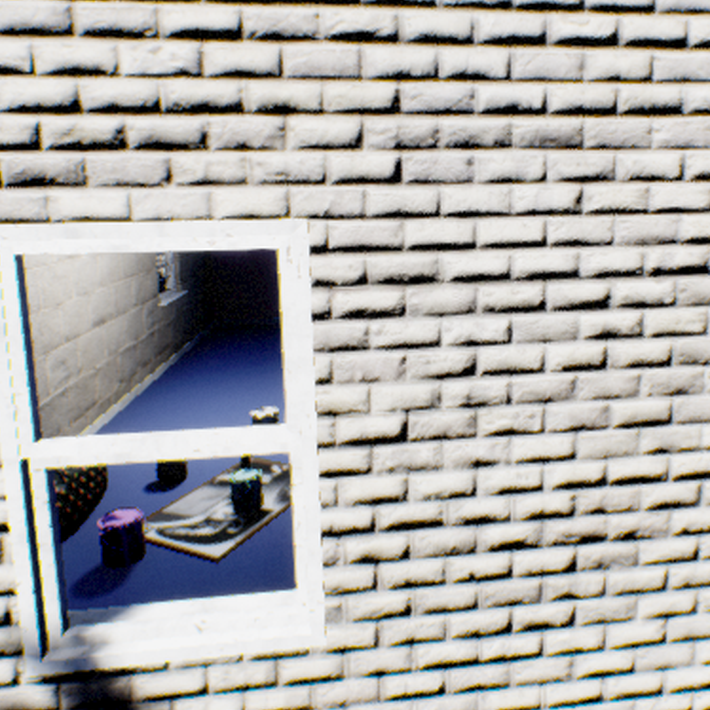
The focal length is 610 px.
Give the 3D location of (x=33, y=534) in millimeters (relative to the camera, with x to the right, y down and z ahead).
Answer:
(-1081, 589, 2439)

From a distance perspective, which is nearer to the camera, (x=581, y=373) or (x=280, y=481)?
(x=581, y=373)

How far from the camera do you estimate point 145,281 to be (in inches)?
348

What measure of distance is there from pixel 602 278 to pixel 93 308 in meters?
6.47

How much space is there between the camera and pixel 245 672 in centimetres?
256

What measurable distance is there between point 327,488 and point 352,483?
9 centimetres

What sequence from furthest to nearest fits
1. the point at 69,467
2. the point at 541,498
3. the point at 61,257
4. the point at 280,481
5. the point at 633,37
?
the point at 61,257
the point at 280,481
the point at 69,467
the point at 541,498
the point at 633,37

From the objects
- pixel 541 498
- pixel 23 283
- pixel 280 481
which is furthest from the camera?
pixel 280 481

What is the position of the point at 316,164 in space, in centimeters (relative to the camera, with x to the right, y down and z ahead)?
(-12, -66, 204)

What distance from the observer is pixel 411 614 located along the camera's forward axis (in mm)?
2490

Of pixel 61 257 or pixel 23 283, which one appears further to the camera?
pixel 61 257

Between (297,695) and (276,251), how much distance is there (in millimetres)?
10142

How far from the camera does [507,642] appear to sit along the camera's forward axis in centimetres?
252

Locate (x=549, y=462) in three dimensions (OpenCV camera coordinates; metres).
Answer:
(0.75, 0.40, 2.31)

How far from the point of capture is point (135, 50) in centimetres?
196

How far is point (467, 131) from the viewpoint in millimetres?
1984

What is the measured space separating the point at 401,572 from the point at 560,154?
1664 mm

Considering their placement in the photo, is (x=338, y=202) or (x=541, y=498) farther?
(x=541, y=498)

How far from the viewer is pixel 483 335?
218 cm

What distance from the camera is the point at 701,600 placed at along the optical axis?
8.06 ft

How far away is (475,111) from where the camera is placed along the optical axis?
196cm

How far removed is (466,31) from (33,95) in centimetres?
141

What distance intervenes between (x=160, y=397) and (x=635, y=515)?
23.3 ft
